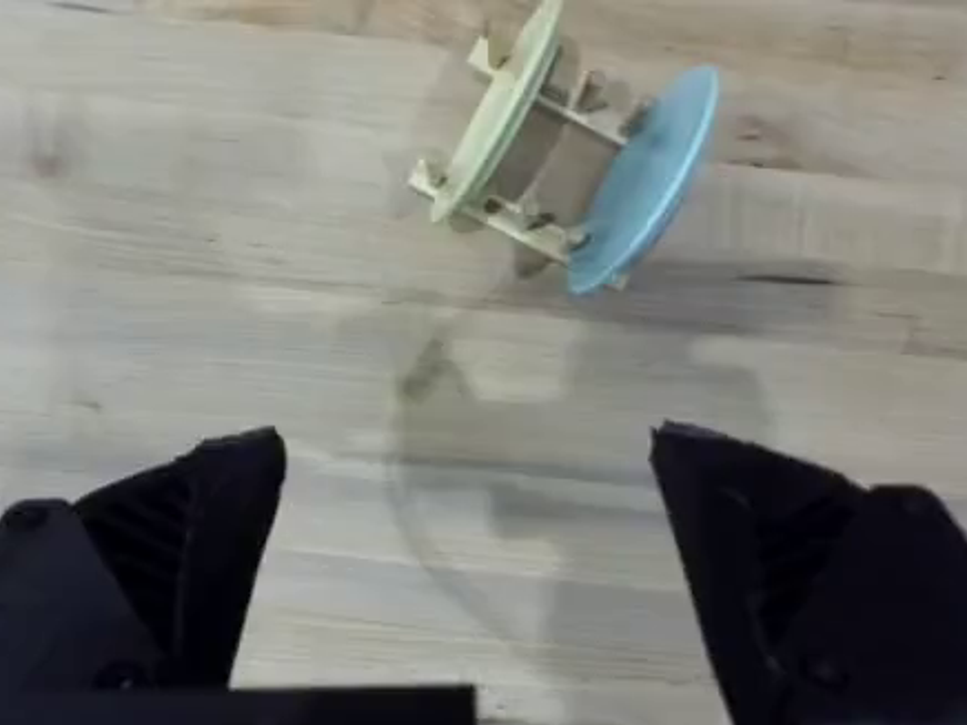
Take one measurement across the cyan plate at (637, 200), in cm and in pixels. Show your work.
Real size ≈ 10.8 cm
Opposite edges: (589, 292), (709, 67)
Apparent size = √((709 - 589)² + (292 - 67)²) = 255 px
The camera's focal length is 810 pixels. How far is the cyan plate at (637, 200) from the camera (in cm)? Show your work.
Distance from the camera = focal length · real size / apparent size = 810 · 10.8 / 255 = 34.3 cm
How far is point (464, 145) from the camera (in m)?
0.409
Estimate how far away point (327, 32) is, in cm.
43.1
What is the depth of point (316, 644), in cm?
45.7
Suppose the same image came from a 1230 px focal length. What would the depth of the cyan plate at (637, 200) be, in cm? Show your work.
Distance from the camera = focal length · real size / apparent size = 1230 · 10.8 / 255 = 52.1 cm
